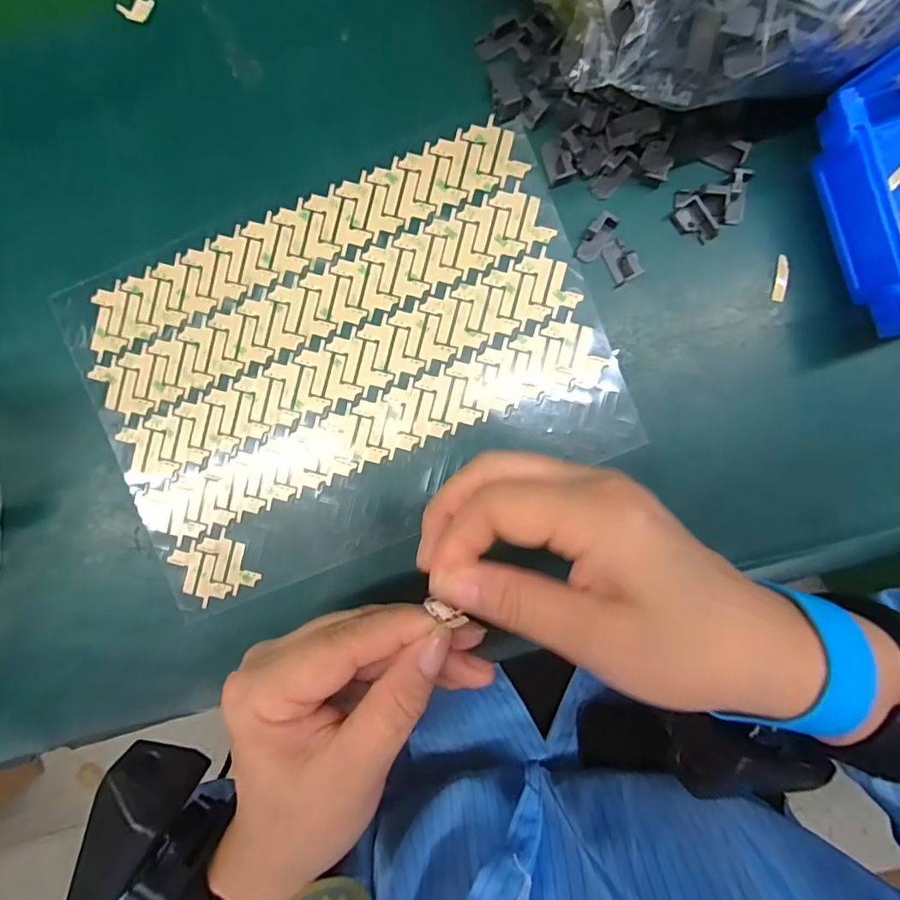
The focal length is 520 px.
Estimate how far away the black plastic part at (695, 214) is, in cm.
24.1
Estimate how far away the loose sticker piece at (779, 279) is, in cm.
24.5
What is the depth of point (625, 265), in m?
0.239
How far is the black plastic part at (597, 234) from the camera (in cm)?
24.3
